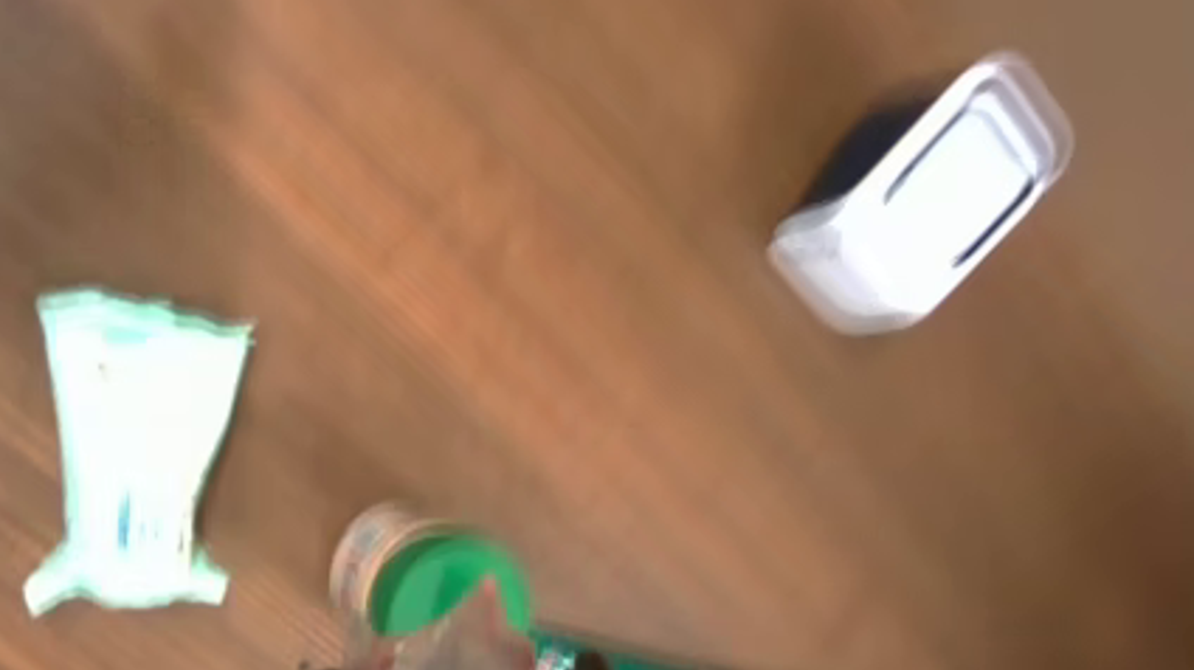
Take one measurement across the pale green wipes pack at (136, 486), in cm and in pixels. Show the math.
True span ≈ 13.4 cm
Edges: (132, 607), (144, 303)
Apparent span = √((144 − 132)² + (607 − 303)²) = 304 px
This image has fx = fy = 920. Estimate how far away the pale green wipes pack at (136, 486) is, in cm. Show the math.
Distance = focal length × true span / apparent span = 920 × 13.4 / 304 = 40.6 cm
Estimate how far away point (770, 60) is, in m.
0.52
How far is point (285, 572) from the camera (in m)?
0.43
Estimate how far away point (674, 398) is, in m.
0.51
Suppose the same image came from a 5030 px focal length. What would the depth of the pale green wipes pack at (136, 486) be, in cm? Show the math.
Distance = focal length × true span / apparent span = 5030 × 13.4 / 304 = 221.7 cm
